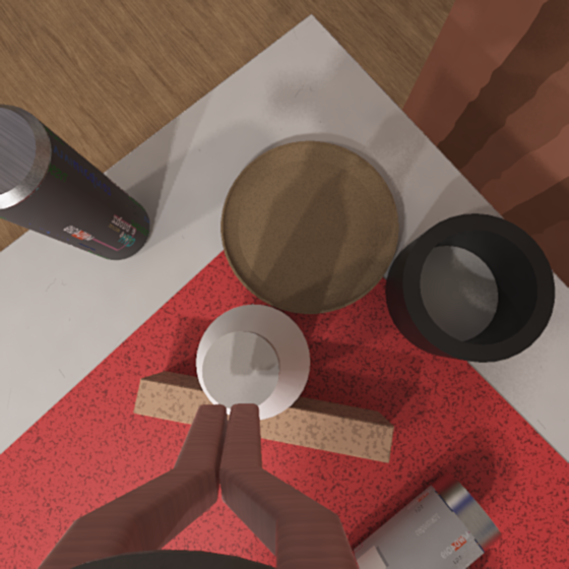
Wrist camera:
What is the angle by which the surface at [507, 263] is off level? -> 90 degrees
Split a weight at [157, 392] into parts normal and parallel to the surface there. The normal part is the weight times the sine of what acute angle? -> 90 degrees
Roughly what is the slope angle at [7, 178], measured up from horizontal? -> 0 degrees
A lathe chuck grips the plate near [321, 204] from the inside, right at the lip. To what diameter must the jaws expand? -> 13.5 cm
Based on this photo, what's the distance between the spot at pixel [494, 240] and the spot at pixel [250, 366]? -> 20.6 cm
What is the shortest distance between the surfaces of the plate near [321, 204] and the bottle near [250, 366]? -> 0.5 cm
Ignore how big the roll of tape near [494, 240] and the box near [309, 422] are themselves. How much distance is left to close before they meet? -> 5.7 cm
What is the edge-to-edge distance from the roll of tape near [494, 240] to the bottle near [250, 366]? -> 7.0 cm
